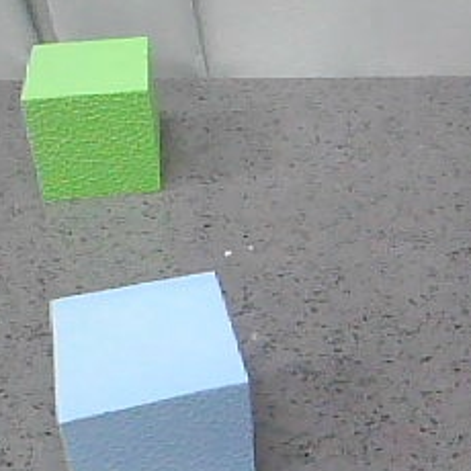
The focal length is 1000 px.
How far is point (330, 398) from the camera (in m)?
0.399
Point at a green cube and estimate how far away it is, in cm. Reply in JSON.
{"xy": [89, 97], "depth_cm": 48.9}
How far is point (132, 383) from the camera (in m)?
0.324
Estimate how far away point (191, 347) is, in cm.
33.9
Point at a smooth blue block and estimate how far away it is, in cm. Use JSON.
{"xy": [154, 400], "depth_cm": 31.8}
